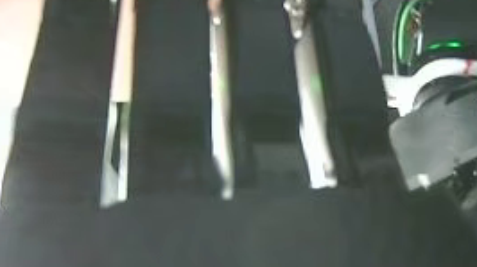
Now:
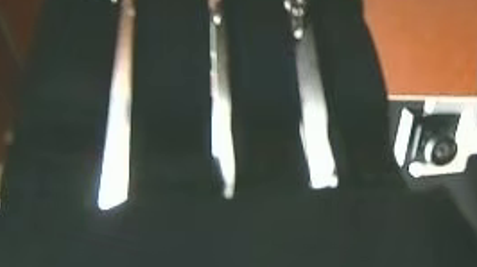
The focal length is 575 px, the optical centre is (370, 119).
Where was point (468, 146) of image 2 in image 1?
hidden
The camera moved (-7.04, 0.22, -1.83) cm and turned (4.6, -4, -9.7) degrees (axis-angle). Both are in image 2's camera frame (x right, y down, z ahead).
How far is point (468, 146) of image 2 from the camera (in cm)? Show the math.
Same point in image 1: hidden, so can't triangulate
Depth by eye ≈ 37.6 cm
